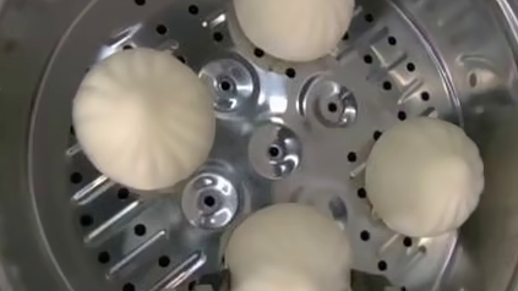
> Any idea how wide the others is? In inches, please. Roughly is fine. Digits only.
3
